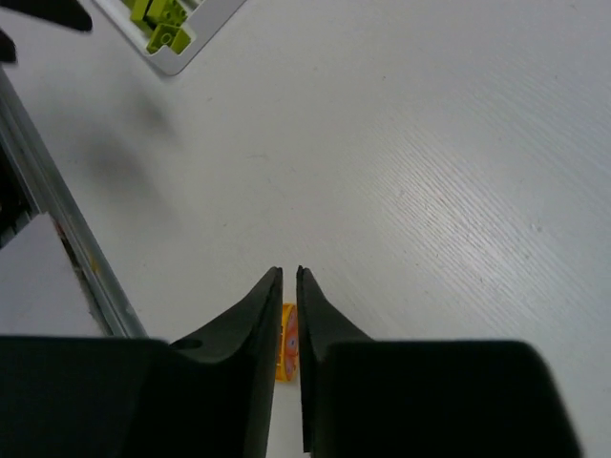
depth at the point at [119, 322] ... 39.3 cm
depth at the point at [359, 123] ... 34.7 cm
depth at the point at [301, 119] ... 36.7 cm
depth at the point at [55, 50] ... 51.1 cm
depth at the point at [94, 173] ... 44.5 cm
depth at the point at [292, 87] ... 37.7 cm
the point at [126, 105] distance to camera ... 44.7 cm
